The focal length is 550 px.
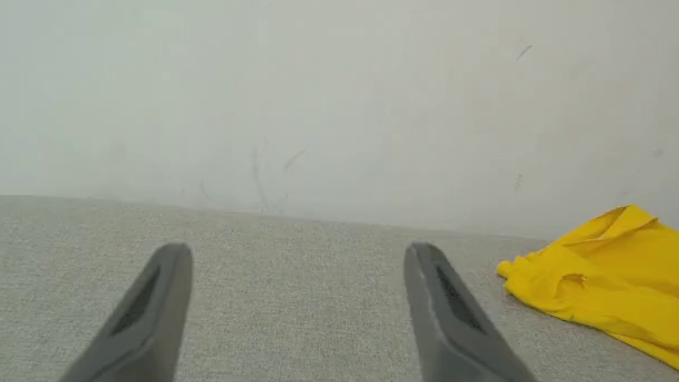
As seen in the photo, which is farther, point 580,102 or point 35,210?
point 580,102

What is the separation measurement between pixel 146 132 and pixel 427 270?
0.492 metres

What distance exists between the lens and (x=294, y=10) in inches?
18.85

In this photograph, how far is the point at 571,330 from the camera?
1.028ft

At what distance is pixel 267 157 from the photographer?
54.7 centimetres

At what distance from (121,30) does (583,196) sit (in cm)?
47.4

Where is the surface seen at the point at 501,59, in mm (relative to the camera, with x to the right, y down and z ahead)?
(144, -118, 495)

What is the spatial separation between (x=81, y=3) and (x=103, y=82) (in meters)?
0.074

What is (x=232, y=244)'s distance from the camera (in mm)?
382

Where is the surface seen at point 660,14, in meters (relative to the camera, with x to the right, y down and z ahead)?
(0.275, -0.151, 0.473)

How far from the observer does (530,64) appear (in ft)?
1.629

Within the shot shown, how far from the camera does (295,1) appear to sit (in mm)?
475

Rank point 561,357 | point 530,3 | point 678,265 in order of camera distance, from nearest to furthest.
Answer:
point 561,357, point 678,265, point 530,3

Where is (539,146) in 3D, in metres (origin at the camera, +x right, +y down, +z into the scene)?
(0.192, -0.042, 0.534)

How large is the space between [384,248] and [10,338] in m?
0.235

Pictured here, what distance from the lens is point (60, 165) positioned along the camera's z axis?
21.87 inches

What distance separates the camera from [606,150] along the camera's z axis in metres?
0.535

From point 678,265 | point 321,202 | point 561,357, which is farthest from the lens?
point 321,202

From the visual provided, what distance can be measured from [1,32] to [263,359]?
421 millimetres

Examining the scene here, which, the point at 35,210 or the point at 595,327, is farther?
the point at 35,210

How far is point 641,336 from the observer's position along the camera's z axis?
304mm

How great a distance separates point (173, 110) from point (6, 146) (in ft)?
0.608
